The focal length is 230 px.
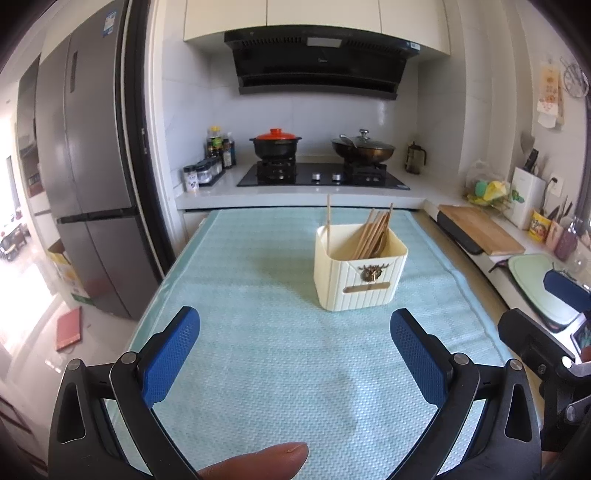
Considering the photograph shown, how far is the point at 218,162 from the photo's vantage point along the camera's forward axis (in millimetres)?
1063

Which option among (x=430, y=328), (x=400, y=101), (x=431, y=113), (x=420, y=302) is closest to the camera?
(x=430, y=328)

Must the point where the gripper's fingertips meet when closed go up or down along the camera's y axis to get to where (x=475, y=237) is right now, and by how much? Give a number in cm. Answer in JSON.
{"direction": "up", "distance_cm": 5.6}

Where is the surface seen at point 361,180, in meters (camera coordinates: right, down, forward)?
(0.311, -0.295, 0.982)

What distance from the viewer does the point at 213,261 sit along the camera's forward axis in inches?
22.67

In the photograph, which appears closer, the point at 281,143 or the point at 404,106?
the point at 281,143

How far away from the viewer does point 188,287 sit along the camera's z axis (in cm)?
48.6

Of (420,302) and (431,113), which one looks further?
(431,113)

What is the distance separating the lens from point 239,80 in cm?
96.1

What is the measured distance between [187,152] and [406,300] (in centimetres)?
102.1

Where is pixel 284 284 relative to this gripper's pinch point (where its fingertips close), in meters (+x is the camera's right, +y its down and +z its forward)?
(-0.021, 0.054, 0.372)

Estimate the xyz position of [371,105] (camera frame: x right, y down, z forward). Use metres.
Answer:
(0.460, -0.823, 1.116)

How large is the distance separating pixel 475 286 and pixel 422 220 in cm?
37.9

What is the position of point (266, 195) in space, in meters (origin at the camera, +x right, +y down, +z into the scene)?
(-0.099, -0.181, 0.826)

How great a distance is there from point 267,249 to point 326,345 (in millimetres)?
326

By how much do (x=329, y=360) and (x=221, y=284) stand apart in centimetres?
29.6

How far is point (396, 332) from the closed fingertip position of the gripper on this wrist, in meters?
0.06

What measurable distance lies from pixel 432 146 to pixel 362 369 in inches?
47.93

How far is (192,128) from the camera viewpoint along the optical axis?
922 millimetres

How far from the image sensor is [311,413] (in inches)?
10.23

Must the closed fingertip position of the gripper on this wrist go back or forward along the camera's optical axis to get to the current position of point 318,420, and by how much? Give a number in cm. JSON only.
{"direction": "forward", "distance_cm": 12.0}

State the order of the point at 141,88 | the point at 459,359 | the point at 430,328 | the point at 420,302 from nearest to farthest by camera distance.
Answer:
the point at 459,359, the point at 430,328, the point at 420,302, the point at 141,88

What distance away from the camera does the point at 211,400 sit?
0.887 feet

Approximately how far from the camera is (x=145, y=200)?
75.5cm

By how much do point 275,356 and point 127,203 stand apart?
0.87 meters

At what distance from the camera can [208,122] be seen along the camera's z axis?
1.10m

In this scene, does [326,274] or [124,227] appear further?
[124,227]
